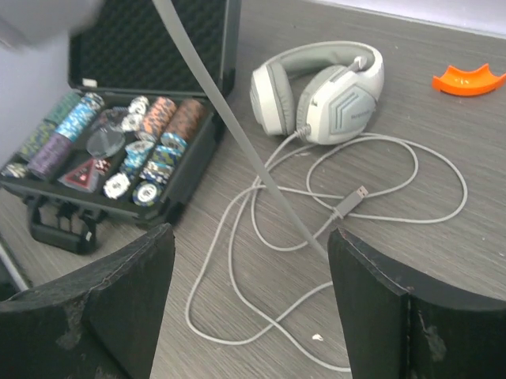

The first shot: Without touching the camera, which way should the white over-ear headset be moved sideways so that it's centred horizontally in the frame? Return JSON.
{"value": "left"}
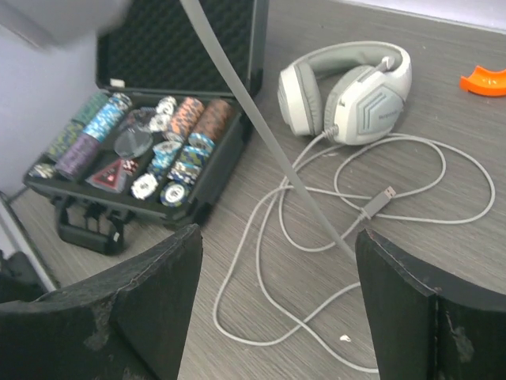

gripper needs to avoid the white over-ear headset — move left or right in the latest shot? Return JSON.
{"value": "left"}
